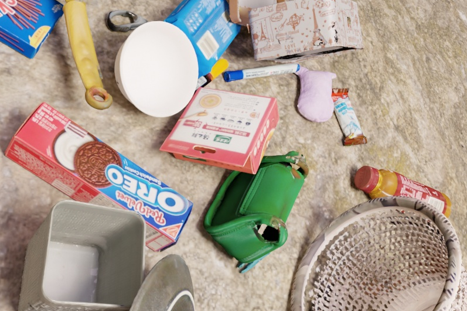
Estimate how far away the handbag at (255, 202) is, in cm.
66.6
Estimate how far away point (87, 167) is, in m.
0.57
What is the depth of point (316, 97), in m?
0.86
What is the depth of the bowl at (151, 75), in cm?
68.5
